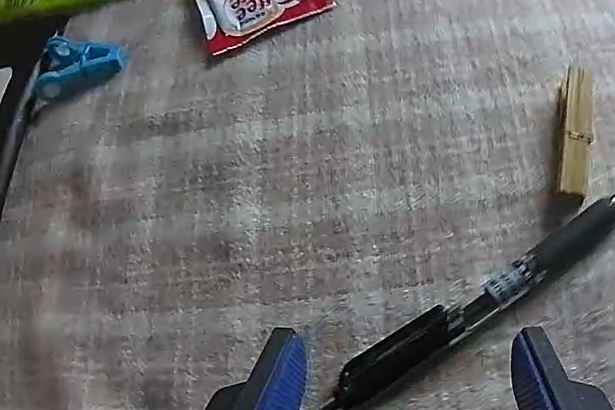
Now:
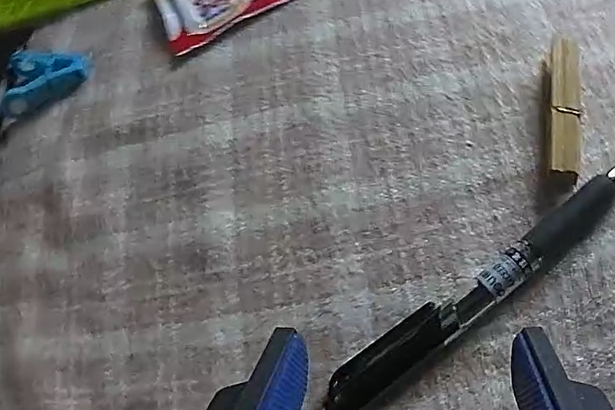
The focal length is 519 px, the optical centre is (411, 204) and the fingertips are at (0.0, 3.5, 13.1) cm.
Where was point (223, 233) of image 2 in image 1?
[247, 227]
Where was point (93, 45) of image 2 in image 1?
[130, 37]
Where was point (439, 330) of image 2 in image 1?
[445, 332]
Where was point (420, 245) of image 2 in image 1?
[433, 251]
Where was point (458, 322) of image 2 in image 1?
[463, 326]
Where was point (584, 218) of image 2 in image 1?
[587, 237]
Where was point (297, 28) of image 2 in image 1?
[329, 38]
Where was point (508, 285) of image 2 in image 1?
[512, 294]
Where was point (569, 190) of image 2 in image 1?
[575, 211]
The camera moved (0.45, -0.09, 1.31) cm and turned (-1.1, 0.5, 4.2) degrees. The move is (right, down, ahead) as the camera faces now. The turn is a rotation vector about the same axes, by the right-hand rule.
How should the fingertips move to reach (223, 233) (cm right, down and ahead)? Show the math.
In image 1: (247, 227)
Lens distortion: too large to triangulate
Depth ≈ 18.1 cm
Right of the camera ≈ -6.9 cm
Down from the camera ≈ 1.1 cm
From the fingertips = (right, down, depth) − fingertips = (-6.9, 1.1, 18.1) − (0.0, 3.5, 13.1) = (-6.9, -2.4, 5.0) cm
Is that point where the fingertips would close? no
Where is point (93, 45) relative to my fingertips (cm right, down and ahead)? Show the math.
In image 1: (130, 37)
Lens distortion: too large to triangulate
Depth ≈ 21.9 cm
Right of the camera ≈ -16.2 cm
Down from the camera ≈ -8.1 cm
From the fingertips = (right, down, depth) − fingertips = (-16.2, -8.1, 21.9) − (0.0, 3.5, 13.1) = (-16.2, -11.6, 8.8) cm
Is that point where the fingertips would close? no
